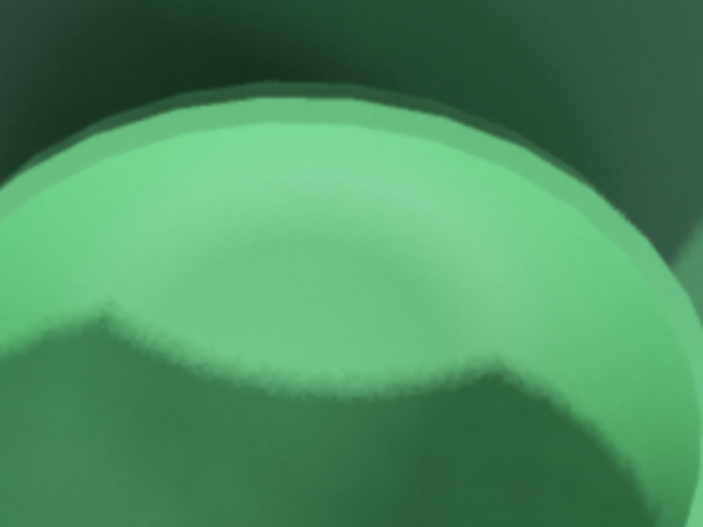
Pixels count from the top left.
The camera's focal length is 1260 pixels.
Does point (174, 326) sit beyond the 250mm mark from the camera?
no

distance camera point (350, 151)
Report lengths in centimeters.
17.4

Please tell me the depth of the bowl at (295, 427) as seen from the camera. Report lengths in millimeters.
204

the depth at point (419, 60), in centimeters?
17.8

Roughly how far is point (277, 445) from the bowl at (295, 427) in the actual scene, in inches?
0.2

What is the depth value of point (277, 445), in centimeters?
20.6

